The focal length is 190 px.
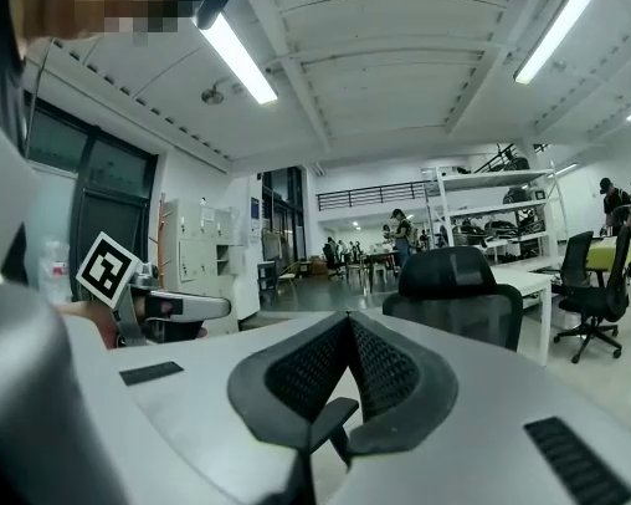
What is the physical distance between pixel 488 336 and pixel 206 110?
3.139 meters

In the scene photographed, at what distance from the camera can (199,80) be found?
133.9cm

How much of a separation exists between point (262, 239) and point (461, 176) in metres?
4.130

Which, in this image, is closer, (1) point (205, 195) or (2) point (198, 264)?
(2) point (198, 264)

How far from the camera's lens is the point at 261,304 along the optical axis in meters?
3.766

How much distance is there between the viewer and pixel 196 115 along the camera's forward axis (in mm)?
1868

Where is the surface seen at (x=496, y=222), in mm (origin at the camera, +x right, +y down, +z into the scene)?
(2296, -309, 1722)

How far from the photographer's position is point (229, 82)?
4.732 ft

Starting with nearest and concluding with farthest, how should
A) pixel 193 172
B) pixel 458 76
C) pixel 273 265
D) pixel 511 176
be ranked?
pixel 458 76, pixel 511 176, pixel 193 172, pixel 273 265

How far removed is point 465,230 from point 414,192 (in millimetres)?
3331

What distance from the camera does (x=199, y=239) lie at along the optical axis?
223.7 cm

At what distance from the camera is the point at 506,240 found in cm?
154.1

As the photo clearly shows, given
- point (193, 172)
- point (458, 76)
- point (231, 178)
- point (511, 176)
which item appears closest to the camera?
point (458, 76)

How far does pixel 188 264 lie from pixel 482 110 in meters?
4.417

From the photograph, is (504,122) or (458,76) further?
(504,122)

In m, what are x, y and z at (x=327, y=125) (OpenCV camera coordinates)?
(0.117, -1.803, 2.303)

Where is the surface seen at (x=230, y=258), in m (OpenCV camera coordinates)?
(-1.264, 0.104, 2.770)

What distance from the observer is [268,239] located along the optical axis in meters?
4.568

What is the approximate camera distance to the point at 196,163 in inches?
102.78

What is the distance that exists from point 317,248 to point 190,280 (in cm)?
347.3

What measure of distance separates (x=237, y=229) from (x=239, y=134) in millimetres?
1474

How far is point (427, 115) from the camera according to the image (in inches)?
75.59
